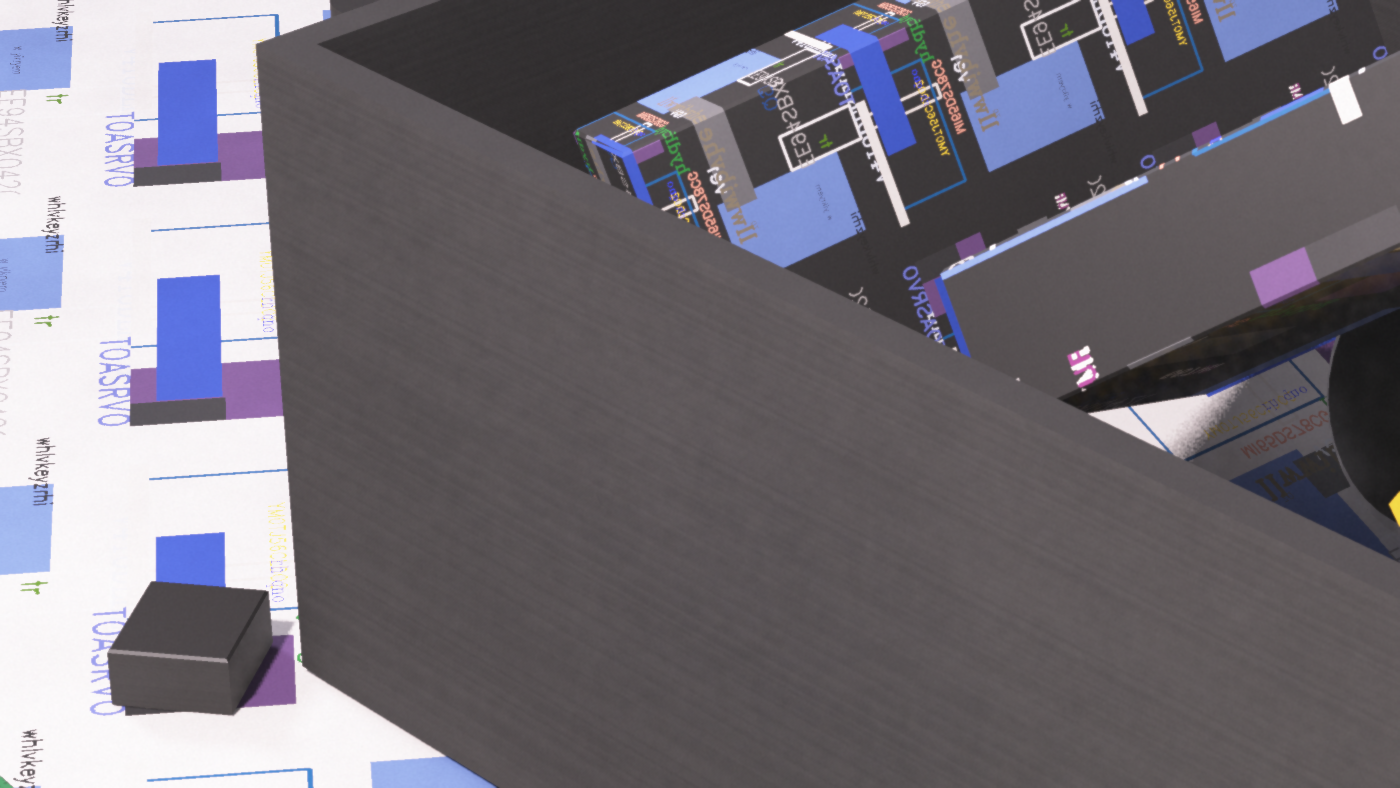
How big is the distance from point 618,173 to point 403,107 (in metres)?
0.06

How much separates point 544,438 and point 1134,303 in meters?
0.16

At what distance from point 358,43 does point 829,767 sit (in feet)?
0.72

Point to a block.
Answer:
(190,648)

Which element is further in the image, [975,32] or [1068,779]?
[975,32]

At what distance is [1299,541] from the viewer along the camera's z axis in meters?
1.03

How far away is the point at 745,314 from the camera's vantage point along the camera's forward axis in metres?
1.14

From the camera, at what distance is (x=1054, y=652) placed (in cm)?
109.4

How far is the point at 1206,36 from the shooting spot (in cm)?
122.4

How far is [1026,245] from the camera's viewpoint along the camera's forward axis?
1.14 meters

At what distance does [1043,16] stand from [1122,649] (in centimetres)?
19.2

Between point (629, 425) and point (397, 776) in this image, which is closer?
point (629, 425)

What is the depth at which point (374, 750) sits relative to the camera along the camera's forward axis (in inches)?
51.22

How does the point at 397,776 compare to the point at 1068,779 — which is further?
the point at 397,776

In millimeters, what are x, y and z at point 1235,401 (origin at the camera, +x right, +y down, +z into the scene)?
(126, 2, 1256)

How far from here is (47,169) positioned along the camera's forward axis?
1.61 metres

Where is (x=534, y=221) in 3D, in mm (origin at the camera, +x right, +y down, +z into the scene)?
(-37, -39, 1190)

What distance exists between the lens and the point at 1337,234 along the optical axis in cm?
109.6
